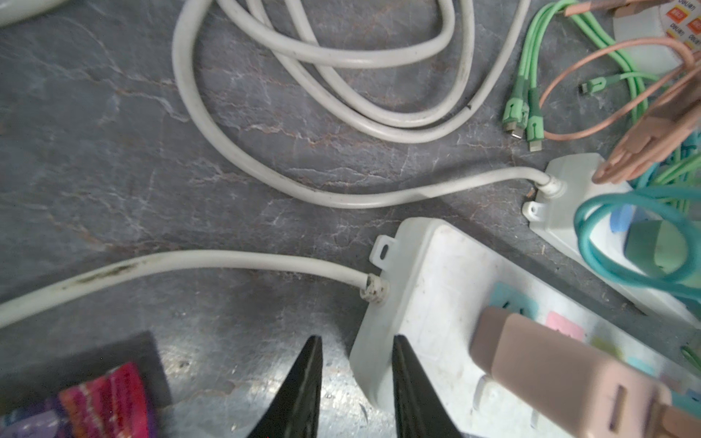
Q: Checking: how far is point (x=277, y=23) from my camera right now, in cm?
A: 11.4
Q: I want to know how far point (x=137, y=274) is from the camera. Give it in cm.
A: 9.1
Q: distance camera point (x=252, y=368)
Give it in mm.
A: 108
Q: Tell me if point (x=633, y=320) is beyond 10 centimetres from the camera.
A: yes
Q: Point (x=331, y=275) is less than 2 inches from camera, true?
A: no
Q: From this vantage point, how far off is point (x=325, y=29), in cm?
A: 12.1
